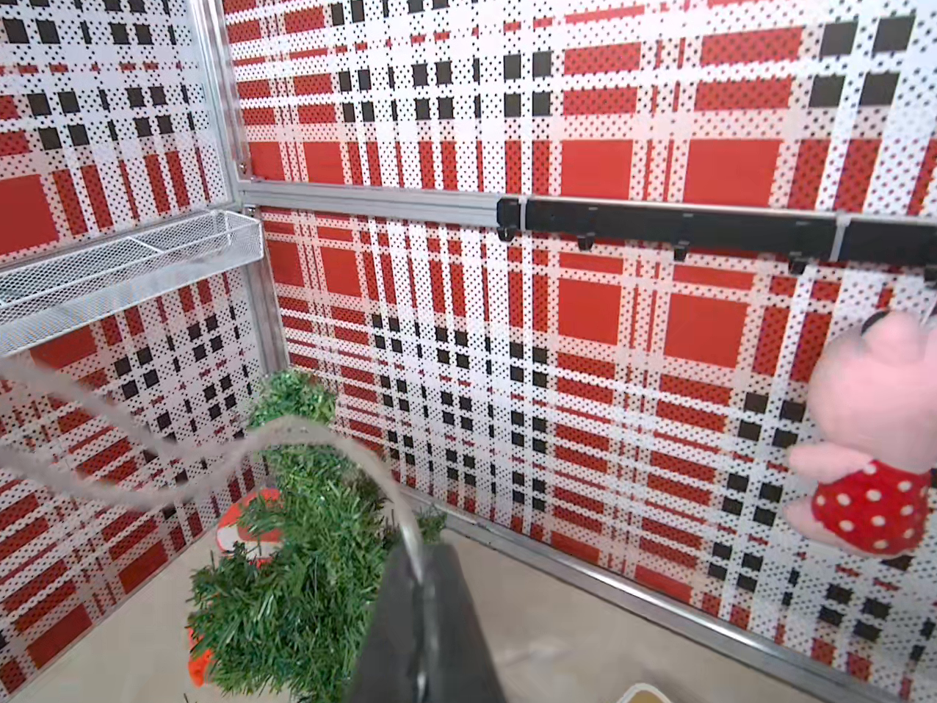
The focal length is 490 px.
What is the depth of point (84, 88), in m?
0.583
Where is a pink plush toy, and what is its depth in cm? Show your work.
Pixel: (899, 380)
Endpoints: (843, 548), (918, 321)
Apparent span = sqrt((918 - 843)^2 + (548 - 321)^2) = 239 px
Physical span: about 17.9 cm
Distance = focal length * physical span / apparent span = 490 * 17.9 / 239 = 36.7 cm
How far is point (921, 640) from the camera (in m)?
0.499
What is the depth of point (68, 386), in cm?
61.0
